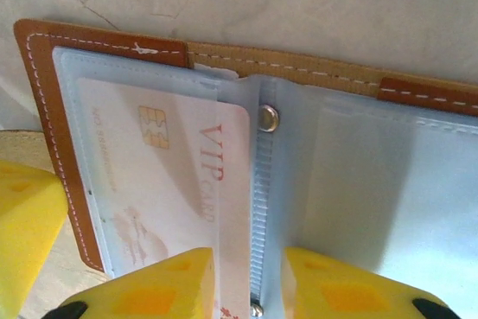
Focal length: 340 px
does the small metal stud seen at (269,118) fall within 1.8 centimetres of gripper tips Answer: no
If the end effector should aim straight at the pale credit card, what in-plane move is needed? Answer: 2 centimetres to the left, then 2 centimetres up
Guess how far the pale credit card is from the lens. Answer: approx. 10 centimetres
